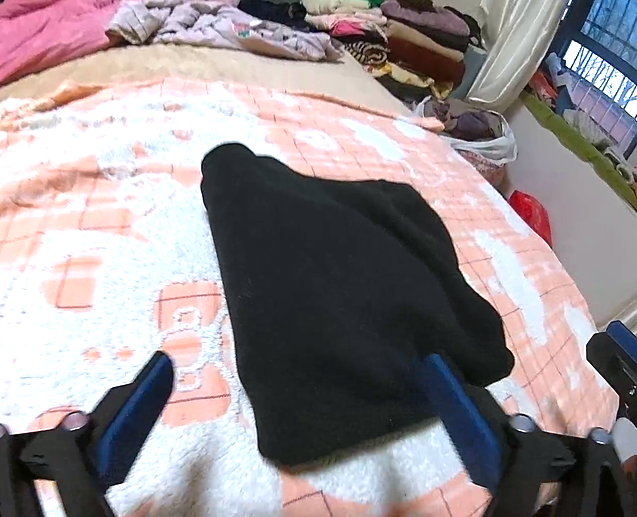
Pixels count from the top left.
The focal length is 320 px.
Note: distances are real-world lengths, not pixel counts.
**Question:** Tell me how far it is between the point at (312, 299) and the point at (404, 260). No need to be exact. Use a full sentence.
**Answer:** The straight-line distance between the point at (312, 299) and the point at (404, 260) is 8 cm.

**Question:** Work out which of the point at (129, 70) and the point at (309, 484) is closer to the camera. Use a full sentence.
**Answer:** Of the point at (129, 70) and the point at (309, 484), the camera is closer to the point at (309, 484).

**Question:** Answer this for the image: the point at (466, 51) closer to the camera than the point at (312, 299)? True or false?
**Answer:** false

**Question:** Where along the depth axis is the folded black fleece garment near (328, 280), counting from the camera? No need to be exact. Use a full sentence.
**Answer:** Measured from the camera, the folded black fleece garment near (328, 280) is 19 cm away.

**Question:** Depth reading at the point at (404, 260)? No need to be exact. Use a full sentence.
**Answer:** The range from the camera to the point at (404, 260) is 22 cm.

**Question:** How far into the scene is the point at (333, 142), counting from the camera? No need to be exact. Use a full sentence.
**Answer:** The camera sees the point at (333, 142) at a depth of 45 cm.

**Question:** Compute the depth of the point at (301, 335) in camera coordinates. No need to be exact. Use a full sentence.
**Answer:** The point at (301, 335) sits 16 cm from the camera.

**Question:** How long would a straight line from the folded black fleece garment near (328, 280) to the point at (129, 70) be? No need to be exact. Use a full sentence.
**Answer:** distance from the folded black fleece garment near (328, 280) to the point at (129, 70) is roughly 62 cm

